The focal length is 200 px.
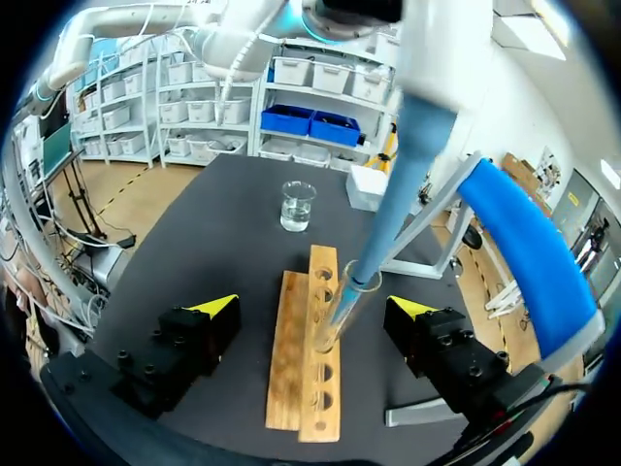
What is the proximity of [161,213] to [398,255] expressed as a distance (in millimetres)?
1771

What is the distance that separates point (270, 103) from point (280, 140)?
0.427 m

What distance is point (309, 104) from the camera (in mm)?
1931

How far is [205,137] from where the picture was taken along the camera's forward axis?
1871mm

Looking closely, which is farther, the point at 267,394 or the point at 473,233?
the point at 473,233

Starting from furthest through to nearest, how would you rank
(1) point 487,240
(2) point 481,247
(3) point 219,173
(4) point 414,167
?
(1) point 487,240 → (2) point 481,247 → (3) point 219,173 → (4) point 414,167

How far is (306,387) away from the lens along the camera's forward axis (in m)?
0.142

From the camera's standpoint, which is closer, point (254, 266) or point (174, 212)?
point (254, 266)

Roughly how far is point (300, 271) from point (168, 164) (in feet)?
8.202

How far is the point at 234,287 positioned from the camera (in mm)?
296

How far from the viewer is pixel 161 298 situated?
243 millimetres

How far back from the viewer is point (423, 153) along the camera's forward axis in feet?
0.201

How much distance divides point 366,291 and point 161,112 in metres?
2.420

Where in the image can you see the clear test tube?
(334, 313)

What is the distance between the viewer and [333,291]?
229mm

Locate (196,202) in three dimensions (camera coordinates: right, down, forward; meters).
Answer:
(-0.279, -0.057, 0.425)

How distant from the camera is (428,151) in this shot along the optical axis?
2.42 inches

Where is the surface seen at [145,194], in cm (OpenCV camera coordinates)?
(-167.1, -31.4, 148.8)
